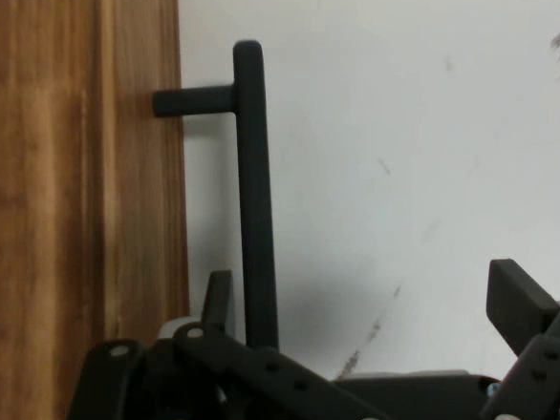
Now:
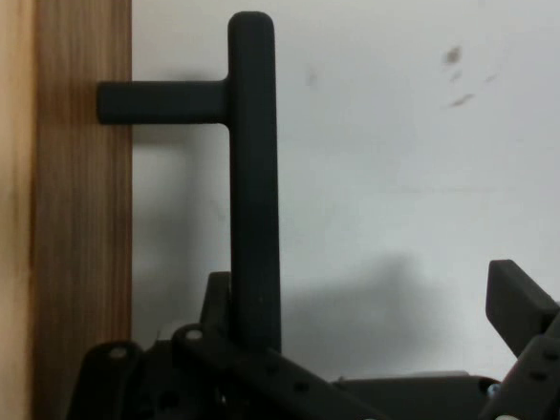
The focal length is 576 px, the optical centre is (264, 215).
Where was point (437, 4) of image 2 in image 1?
[541, 11]
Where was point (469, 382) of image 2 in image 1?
on the gripper
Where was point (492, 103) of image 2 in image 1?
out of view
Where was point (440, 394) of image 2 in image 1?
on the gripper
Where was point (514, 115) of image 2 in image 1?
out of view
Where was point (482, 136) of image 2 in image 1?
out of view
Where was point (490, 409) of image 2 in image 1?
on the gripper
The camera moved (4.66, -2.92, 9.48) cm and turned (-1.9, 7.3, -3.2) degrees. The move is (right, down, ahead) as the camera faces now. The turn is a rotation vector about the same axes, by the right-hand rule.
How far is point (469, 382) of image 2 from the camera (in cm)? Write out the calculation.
In image 1: it moves with the camera, so can't triangulate
Depth ≈ 11.6 cm
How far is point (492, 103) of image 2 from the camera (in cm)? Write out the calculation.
In image 1: out of view, so can't triangulate
Depth ≈ 23.7 cm
